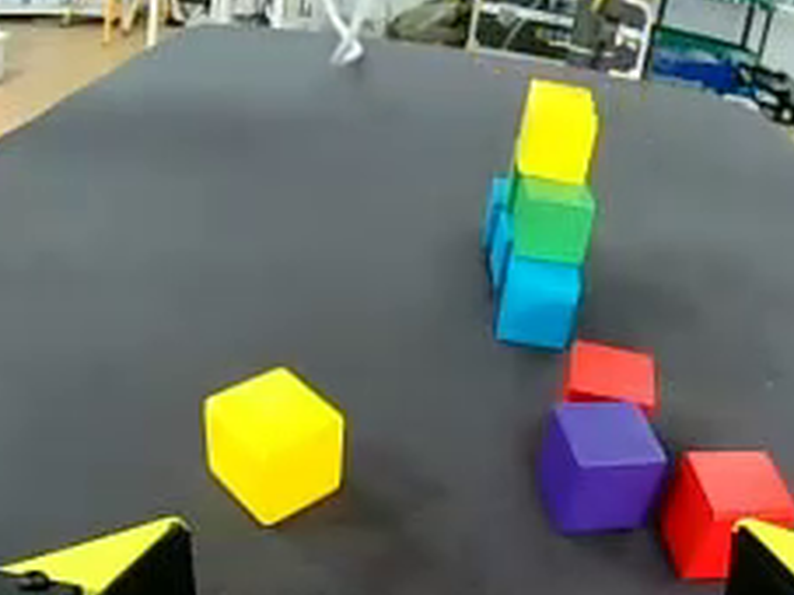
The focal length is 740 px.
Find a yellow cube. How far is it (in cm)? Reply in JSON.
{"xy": [274, 435], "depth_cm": 19.6}
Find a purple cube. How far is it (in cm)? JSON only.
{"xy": [599, 453], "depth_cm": 21.4}
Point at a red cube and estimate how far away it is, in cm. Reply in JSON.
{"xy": [725, 488], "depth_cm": 20.8}
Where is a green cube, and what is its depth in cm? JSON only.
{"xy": [554, 211], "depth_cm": 30.8}
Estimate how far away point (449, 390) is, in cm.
28.0
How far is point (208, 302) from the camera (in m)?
0.302
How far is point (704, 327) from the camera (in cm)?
35.5
